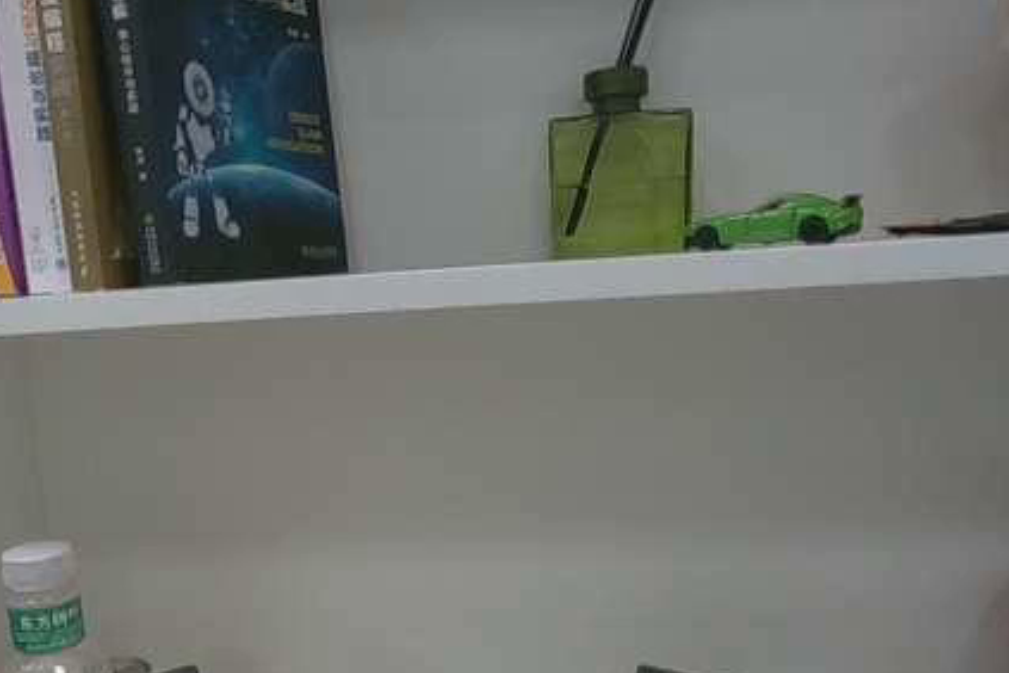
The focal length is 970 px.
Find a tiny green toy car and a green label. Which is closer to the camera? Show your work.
Tiny green toy car: pixel (809, 218), depth: about 44.5 cm
Green label: pixel (41, 628), depth: about 53.6 cm
Comparison: 44.5 < 53.6
Closer: tiny green toy car
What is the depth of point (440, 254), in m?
0.67
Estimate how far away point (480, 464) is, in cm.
71.1
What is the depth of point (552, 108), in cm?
64.4
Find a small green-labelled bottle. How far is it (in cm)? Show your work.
Pixel: (635, 204)
Endpoints: (549, 162), (690, 162)
Size in pixels = 690 - 549 = 141 px
Actual size: about 9.0 cm
Depth = focal length * actual size / size in pixels = 970 * 9.0 / 141 = 61.9 cm
